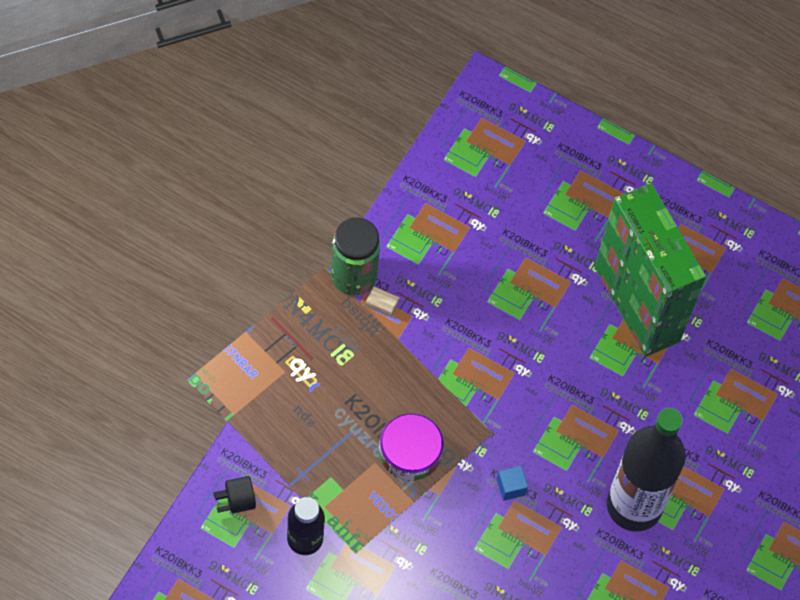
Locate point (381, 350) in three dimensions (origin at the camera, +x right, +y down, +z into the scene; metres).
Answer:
(-0.025, 0.068, 3.293)

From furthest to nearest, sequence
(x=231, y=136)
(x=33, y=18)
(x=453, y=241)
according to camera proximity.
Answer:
(x=231, y=136) → (x=33, y=18) → (x=453, y=241)

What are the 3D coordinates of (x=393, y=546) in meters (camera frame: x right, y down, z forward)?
(-0.009, 0.323, 3.177)

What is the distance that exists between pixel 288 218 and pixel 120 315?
0.333m

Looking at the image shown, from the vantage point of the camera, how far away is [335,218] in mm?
4127

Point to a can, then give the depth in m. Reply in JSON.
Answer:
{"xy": [411, 446], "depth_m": 3.199}

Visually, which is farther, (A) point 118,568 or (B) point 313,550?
(A) point 118,568

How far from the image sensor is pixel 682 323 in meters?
3.256

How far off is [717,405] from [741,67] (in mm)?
1164

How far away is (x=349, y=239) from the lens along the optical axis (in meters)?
3.223

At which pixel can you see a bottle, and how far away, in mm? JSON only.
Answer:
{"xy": [305, 526], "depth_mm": 3084}

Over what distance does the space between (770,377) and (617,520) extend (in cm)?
30.8

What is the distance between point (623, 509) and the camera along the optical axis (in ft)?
10.343

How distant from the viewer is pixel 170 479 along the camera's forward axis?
391.3 centimetres

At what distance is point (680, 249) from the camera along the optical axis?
3.147m

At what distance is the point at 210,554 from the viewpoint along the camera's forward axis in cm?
315.9

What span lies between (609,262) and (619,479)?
1.105 feet

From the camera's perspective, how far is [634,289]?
127.63 inches

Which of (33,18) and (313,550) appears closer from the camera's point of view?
(313,550)
